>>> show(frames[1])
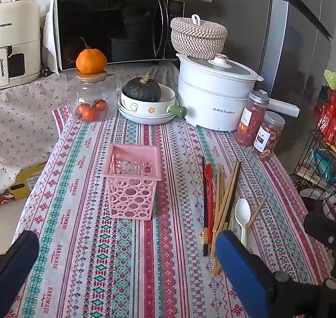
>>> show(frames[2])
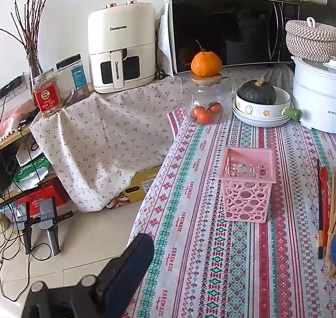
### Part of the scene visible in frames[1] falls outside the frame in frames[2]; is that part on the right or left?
right

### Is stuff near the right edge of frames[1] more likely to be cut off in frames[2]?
yes

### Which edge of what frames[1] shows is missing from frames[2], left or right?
right

